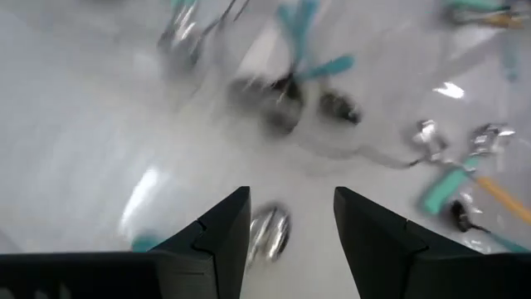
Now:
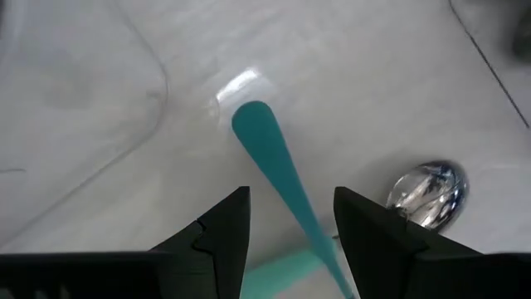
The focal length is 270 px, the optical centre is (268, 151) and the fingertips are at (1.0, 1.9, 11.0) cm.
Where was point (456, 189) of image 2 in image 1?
[284, 228]
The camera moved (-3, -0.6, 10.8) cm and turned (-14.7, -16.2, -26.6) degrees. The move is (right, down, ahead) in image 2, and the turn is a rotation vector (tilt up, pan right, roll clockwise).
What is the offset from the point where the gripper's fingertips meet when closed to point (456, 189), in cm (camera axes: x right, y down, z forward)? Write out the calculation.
Same point in image 1: (284, 228)
Lens distortion: small
With the camera's turn undone = (284, 228) rotated by (14.7, 16.2, 26.6) degrees = (338, 177)
Shift in x = 338 - 456 = -118 px
Pixels from centre = 338 - 268 = 70 px
Depth = (focal length * move right - pixels from centre * move ahead) / shift = (270 * (-3) - 70 * 10.8) / (-118) = (-810 - 756) / (-118) = -1566 / (-118) = 13.3 cm
Right of the camera = (x - centre x) * depth / focal length = (456 - 268) * 13.3 / 270 = 9.3 cm
Down from the camera = (y - centre y) * depth / focal length = (189 - 151) * 13.3 / 270 = 1.9 cm
From the fingertips = (right, down, depth) - fingertips = (9.3, 1.9, 13.3) - (1.0, 1.9, 11.0) = (8.3, 0.0, 2.3) cm
Is that point where the fingertips would close? no
